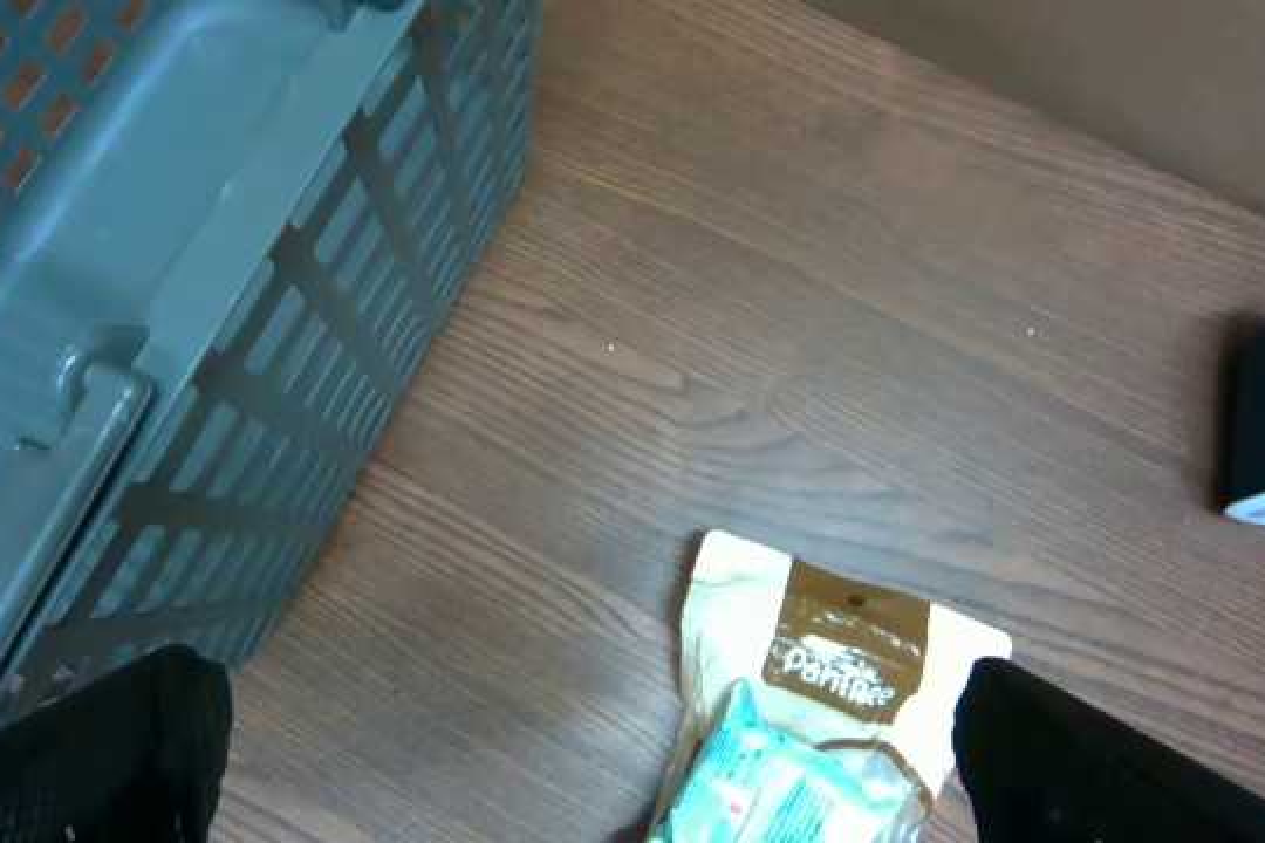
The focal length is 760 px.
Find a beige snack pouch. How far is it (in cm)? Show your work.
Position in the image: (839, 656)
Edges: (682, 684), (946, 772)
Size in pixels = sqrt((946 - 682)**2 + (772 - 684)**2) = 278 px
True size ~ 12.8 cm
Distance from the camera = focal length * true size / size in pixels = 760 * 12.8 / 278 = 35.0 cm
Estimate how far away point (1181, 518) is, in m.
0.409
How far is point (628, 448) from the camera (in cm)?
41.5
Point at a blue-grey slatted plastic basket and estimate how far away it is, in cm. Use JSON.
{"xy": [172, 190], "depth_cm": 42.8}
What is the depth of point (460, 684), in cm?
38.9
